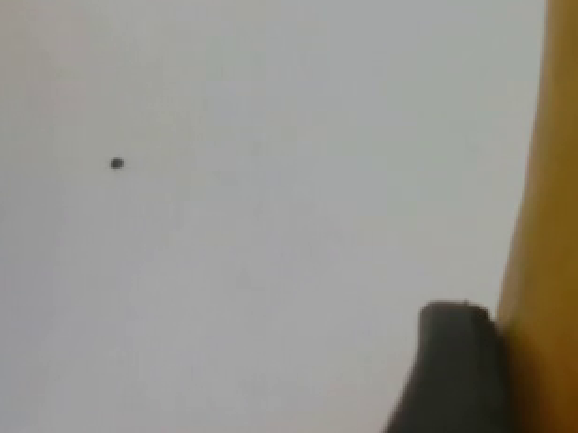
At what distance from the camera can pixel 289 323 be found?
281mm

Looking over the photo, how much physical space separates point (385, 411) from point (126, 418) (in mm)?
63

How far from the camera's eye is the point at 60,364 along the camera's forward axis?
0.930 feet

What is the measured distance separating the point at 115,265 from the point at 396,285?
69 mm

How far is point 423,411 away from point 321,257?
188 mm

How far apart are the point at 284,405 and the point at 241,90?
0.256 ft

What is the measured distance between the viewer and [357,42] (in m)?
0.280

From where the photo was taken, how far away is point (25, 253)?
284 millimetres

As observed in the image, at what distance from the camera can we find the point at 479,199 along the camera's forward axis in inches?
10.97

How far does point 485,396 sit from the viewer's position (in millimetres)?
94

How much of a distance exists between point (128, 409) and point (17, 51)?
0.300 feet

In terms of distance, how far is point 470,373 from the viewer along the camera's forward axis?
9.8 cm

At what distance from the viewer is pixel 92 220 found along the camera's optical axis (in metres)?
0.283

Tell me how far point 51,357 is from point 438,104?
0.112m

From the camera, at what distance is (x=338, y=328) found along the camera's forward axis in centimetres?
28.0

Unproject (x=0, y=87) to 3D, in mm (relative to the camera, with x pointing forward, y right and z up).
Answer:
(284, -70, 32)

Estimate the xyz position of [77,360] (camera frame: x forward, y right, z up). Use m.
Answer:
(0.283, -0.051, -0.035)

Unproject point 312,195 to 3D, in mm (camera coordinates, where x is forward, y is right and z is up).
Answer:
(281, 6, 5)
